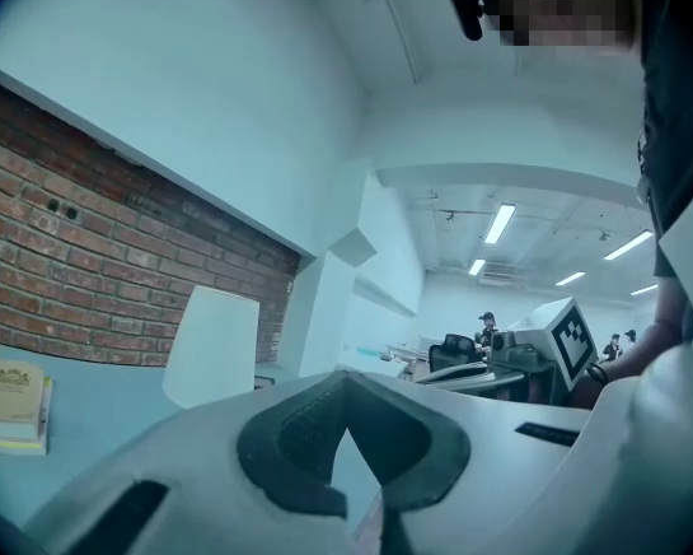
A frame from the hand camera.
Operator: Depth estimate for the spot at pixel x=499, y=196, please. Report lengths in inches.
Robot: Roughly 89.0 inches from the viewpoint.
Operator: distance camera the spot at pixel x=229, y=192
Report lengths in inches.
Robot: Looks like 24.3 inches.
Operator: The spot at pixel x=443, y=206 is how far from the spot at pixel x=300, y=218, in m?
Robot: Roughly 2.723 meters.
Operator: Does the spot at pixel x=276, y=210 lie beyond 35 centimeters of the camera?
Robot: Yes
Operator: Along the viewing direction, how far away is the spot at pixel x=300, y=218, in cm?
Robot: Close to 97.5 centimeters.
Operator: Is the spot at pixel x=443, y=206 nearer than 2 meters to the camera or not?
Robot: No
